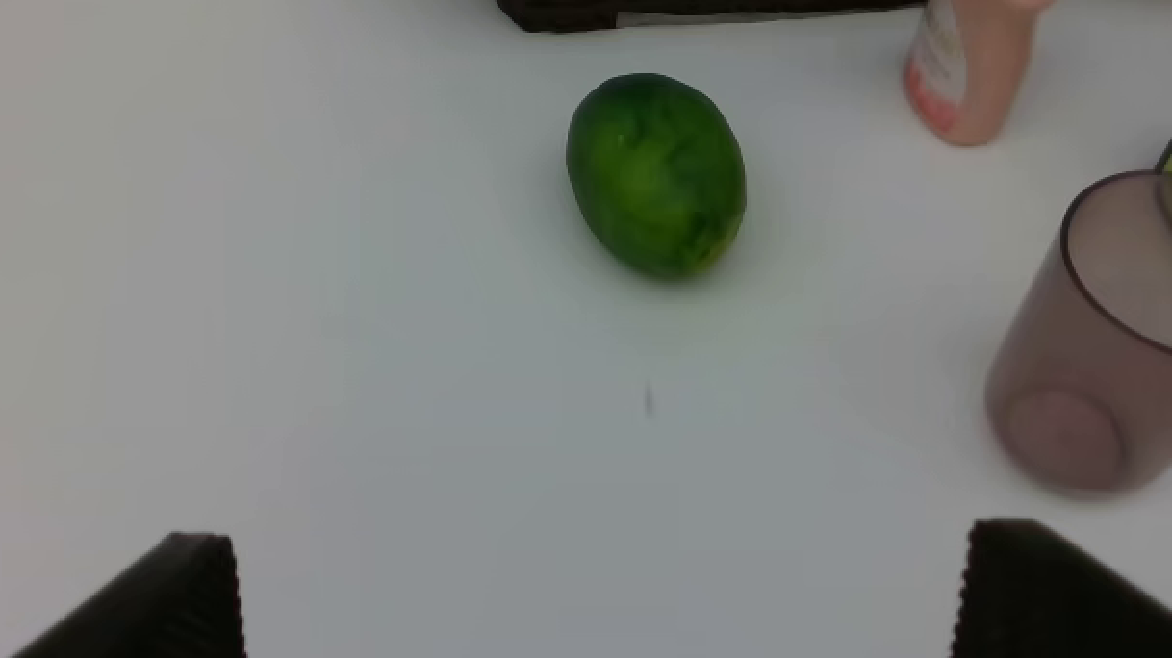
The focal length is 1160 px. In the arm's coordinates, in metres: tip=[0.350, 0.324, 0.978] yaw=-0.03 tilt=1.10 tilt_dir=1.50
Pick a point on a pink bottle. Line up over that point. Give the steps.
Pink bottle: pixel (980, 14)
Spot straight below the gripper: below the image
Error right in the image ≈ 0.166 m
Error up in the image ≈ 0.304 m
Image right, in the arm's axes = (cos(yaw), sin(yaw)) = (cos(-0.03), sin(-0.03)) = (1.000, -0.030)
Image up, in the arm's axes = (-sin(yaw), cos(yaw)) = (0.030, 1.000)
Move = error right × image right + error up × image up = 0.166 × (1.000, -0.030) + 0.304 × (0.030, 1.000) = (0.175, 0.299) m
Target = tip + move = (0.350, 0.324) + (0.175, 0.299) = (0.525, 0.623) m
Distance to move = √(0.175² + 0.299²) = 0.346 m
Lined up before the move (within 0.02 m)? 0.346 ≥ 0.02, so no
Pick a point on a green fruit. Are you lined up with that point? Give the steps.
Green fruit: pixel (659, 174)
Spot straight below the gripper: below the image
Error right in the image ≈ 0.046 m
Error up in the image ≈ 0.243 m
Image right, in the arm's axes = (cos(yaw), sin(yaw)) = (cos(-0.03), sin(-0.03)) = (1.000, -0.030)
Image up, in the arm's axes = (-sin(yaw), cos(yaw)) = (0.030, 1.000)
Move = error right × image right + error up × image up = 0.046 × (1.000, -0.030) + 0.243 × (0.030, 1.000) = (0.053, 0.242) m
Target = tip + move = (0.350, 0.324) + (0.053, 0.242) = (0.403, 0.566) m
Distance to move = √(0.053² + 0.242²) = 0.248 m
Lined up (within 0.02 m)? 0.248 ≥ 0.02, so no
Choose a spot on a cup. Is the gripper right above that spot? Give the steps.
Cup: pixel (1092, 339)
Spot straight below the gripper: below the image
Error right in the image ≈ 0.159 m
Error up in the image ≈ 0.146 m
Image right, in the arm's axes = (cos(yaw), sin(yaw)) = (cos(-0.03), sin(-0.03)) = (1.000, -0.030)
Image up, in the arm's axes = (-sin(yaw), cos(yaw)) = (0.030, 1.000)
Move = error right × image right + error up × image up = 0.159 × (1.000, -0.030) + 0.146 × (0.030, 1.000) = (0.163, 0.141) m
Target = tip + move = (0.350, 0.324) + (0.163, 0.141) = (0.513, 0.465) m
Distance to move = √(0.163² + 0.141²) = 0.216 m
Lined up (within 0.02 m)? 0.216 ≥ 0.02, so no
